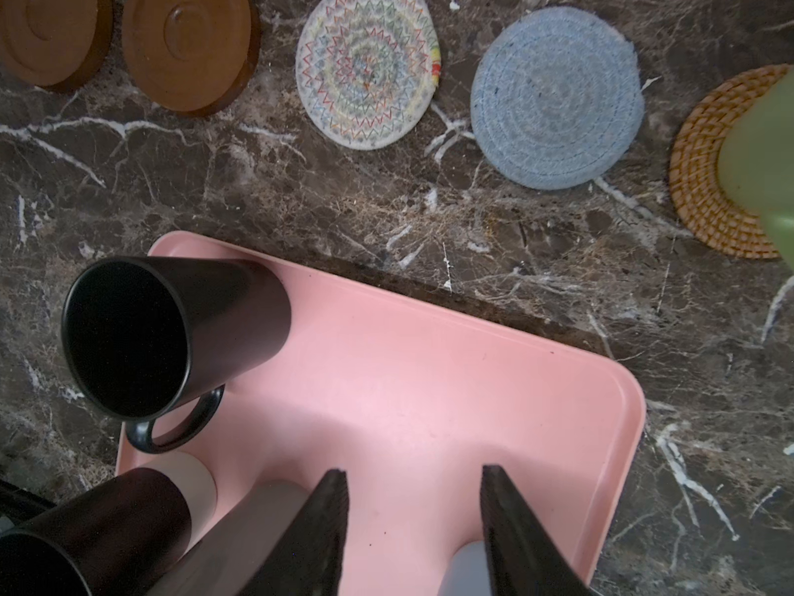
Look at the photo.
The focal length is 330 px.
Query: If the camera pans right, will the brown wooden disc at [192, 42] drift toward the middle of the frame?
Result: no
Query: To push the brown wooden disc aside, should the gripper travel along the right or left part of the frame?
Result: left
